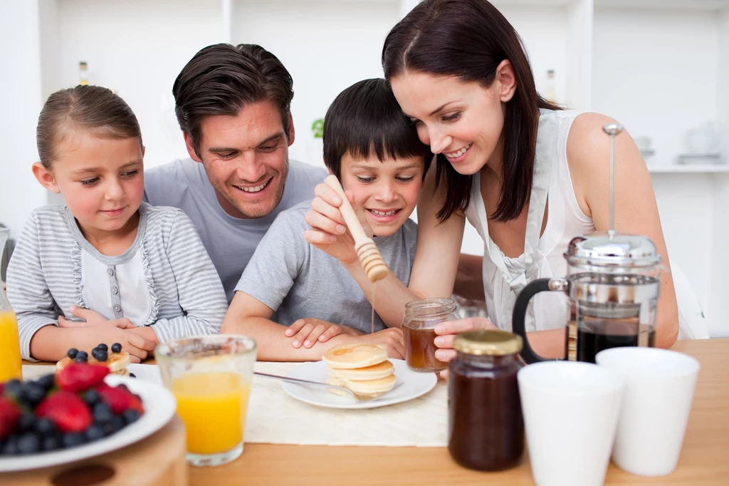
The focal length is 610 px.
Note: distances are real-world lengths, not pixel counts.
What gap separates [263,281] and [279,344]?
0.98 feet

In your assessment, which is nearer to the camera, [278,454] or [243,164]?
[278,454]

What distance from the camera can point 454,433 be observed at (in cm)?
77

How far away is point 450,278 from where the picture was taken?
1680 mm

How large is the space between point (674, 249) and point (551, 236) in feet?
7.55

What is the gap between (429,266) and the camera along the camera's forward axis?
1654mm

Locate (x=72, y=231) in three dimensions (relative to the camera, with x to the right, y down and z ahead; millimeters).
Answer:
(-828, -31, 1715)

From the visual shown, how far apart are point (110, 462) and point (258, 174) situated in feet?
4.11

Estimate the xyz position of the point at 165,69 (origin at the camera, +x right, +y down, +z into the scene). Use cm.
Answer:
(-101, -88, 306)

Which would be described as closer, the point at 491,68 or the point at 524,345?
the point at 524,345

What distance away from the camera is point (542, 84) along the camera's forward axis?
3252 mm

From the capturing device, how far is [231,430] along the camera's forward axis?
2.61ft

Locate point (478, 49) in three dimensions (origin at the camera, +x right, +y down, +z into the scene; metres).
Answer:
(0.26, -0.44, 1.37)

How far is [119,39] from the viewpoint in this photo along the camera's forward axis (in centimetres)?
302

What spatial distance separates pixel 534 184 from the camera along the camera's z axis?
1549 millimetres

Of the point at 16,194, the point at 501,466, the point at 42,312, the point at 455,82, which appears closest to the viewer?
the point at 501,466

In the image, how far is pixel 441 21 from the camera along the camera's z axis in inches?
53.9

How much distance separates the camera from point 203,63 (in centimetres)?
181

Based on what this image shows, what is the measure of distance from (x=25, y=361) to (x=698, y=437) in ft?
4.38

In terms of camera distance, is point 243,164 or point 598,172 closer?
point 598,172

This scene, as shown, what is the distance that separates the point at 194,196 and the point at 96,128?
0.59m

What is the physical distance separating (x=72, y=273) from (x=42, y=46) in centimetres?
160

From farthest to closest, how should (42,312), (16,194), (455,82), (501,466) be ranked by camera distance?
(16,194)
(42,312)
(455,82)
(501,466)
